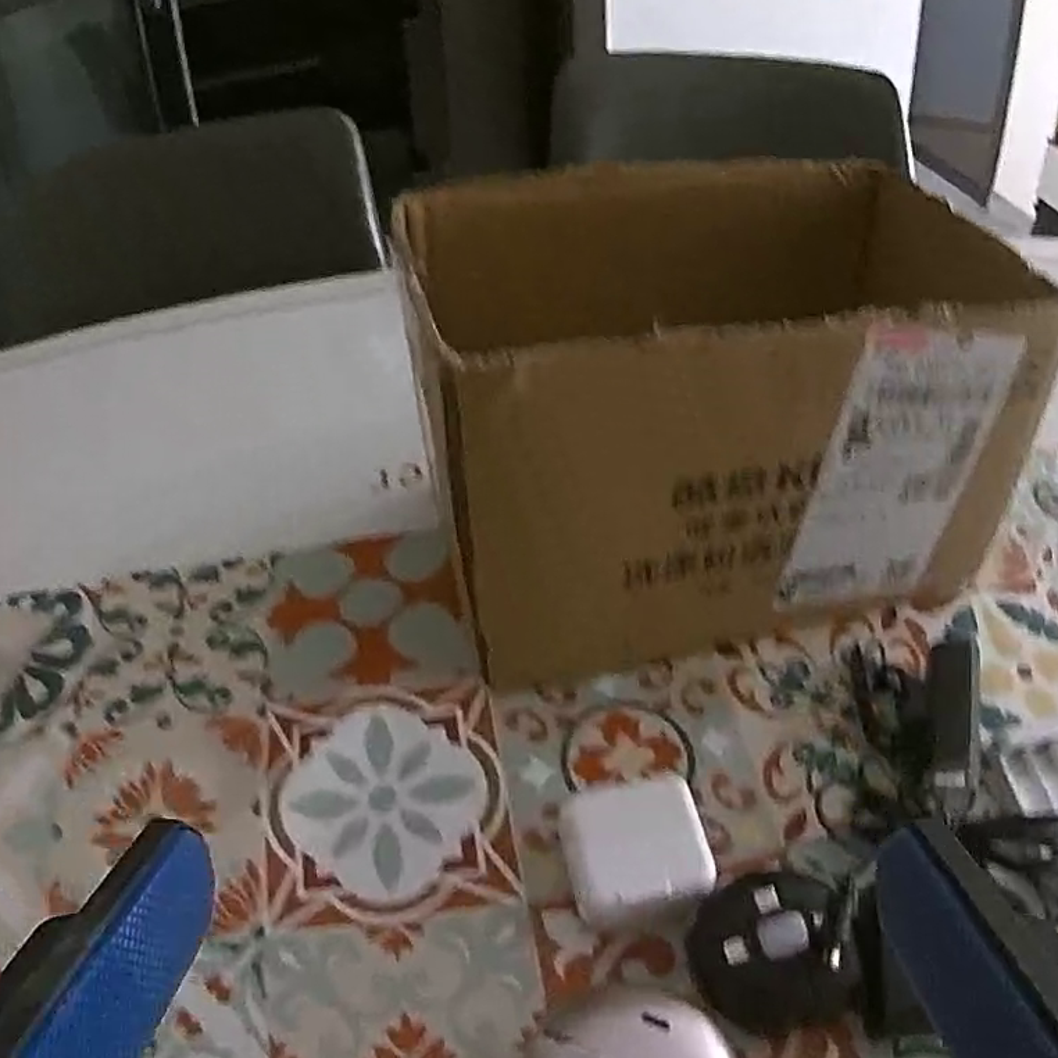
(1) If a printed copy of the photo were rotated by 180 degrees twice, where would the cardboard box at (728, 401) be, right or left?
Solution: right
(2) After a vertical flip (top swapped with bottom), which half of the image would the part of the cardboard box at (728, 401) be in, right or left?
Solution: right
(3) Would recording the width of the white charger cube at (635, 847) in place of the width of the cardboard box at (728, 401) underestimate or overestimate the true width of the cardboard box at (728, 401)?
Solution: underestimate
